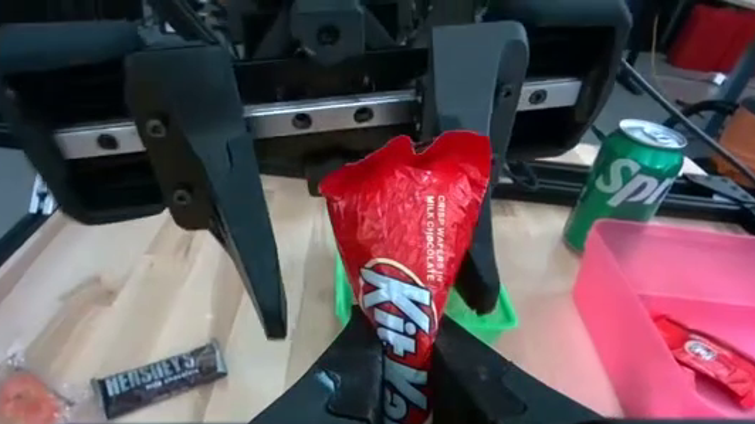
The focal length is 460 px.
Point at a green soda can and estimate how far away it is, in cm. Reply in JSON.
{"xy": [637, 165], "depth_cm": 37.7}
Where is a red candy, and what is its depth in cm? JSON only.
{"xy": [700, 352], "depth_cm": 33.6}
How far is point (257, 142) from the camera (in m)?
0.157
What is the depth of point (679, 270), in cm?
40.1
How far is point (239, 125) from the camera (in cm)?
12.0
